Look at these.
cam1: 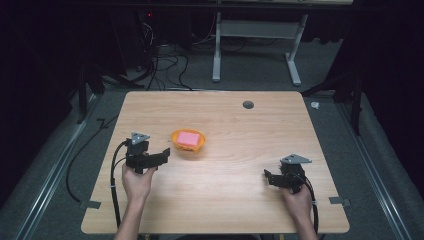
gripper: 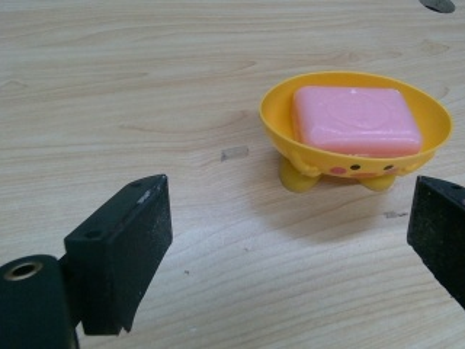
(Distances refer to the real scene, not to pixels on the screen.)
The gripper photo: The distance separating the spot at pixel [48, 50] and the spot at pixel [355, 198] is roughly 28.9 centimetres.
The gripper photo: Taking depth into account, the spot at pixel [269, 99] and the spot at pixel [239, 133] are 5.3 centimetres apart.
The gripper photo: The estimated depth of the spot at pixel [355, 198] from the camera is 22.4 centimetres.
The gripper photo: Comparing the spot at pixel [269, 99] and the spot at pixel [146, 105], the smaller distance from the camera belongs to the spot at pixel [269, 99].
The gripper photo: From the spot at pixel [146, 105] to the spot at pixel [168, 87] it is 2.7 centimetres.
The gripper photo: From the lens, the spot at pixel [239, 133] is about 25.1 centimetres away.
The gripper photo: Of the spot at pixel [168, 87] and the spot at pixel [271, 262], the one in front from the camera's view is the spot at pixel [271, 262].
